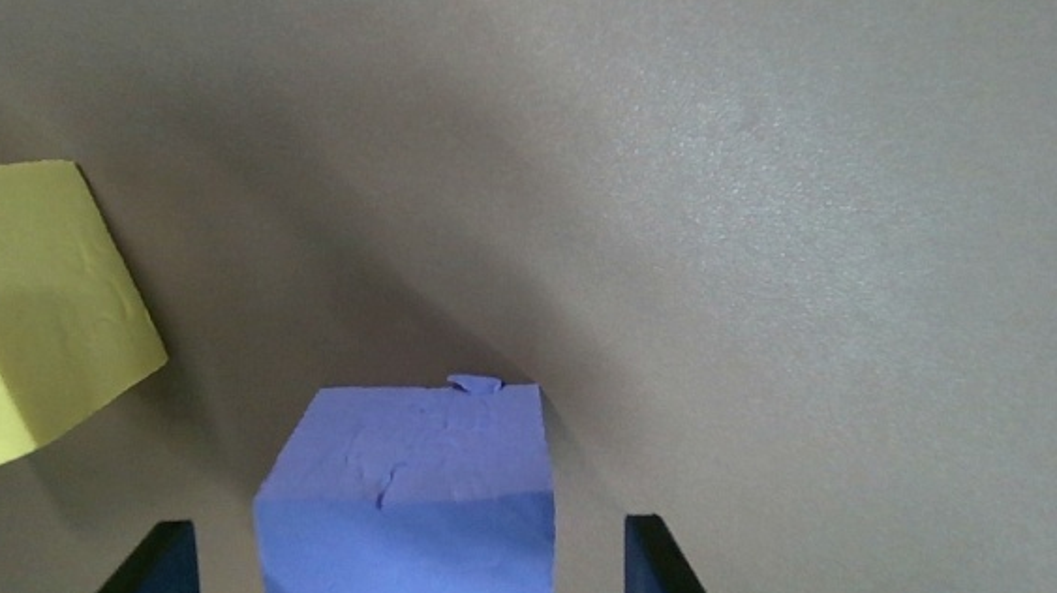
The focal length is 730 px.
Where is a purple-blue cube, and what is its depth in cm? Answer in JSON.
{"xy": [408, 513], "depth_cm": 13.6}
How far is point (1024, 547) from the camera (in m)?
0.193
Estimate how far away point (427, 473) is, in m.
0.147
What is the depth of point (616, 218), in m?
0.185
